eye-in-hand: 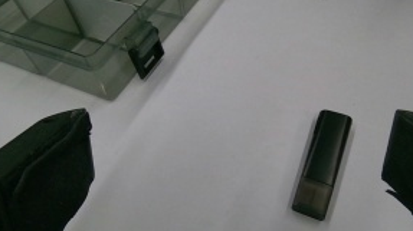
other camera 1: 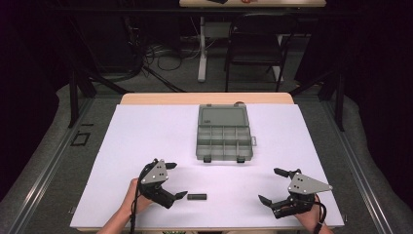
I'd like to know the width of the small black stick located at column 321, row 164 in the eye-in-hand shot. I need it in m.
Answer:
0.017m
